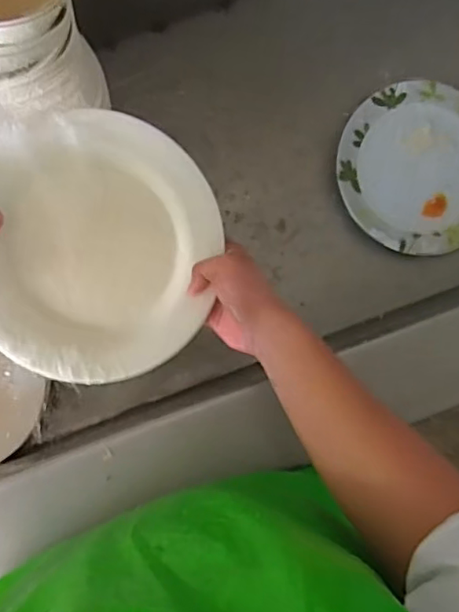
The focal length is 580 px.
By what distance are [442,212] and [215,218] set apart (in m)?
0.418

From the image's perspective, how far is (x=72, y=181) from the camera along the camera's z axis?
525 mm

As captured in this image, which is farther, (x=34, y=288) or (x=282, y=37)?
(x=282, y=37)

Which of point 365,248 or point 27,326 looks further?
point 365,248

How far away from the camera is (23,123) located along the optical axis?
50.4 centimetres

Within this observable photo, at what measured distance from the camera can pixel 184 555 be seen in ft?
1.101

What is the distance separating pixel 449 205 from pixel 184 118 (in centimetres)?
38.9

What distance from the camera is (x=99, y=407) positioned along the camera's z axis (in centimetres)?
76.2

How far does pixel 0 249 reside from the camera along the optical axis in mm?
513

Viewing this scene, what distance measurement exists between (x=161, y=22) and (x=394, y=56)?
1.060 feet

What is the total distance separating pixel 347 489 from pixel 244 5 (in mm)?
701

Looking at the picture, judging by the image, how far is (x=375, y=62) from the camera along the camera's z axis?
83.7cm

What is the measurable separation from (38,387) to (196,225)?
0.332 m

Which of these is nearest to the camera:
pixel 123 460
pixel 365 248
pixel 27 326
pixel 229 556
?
pixel 229 556

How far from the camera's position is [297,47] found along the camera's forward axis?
851 millimetres

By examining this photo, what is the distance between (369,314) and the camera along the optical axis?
0.804 m

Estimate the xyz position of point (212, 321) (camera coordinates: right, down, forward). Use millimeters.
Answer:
(-17, 16, 578)

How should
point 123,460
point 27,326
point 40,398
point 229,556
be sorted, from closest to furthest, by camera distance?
1. point 229,556
2. point 27,326
3. point 123,460
4. point 40,398

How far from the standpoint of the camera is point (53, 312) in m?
0.528

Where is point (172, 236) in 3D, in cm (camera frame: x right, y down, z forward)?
(-5.4, -6.5, 55.4)

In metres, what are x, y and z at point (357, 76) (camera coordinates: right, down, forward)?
(0.175, -0.315, 0.836)

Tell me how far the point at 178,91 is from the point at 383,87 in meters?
0.282

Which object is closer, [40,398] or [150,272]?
[150,272]
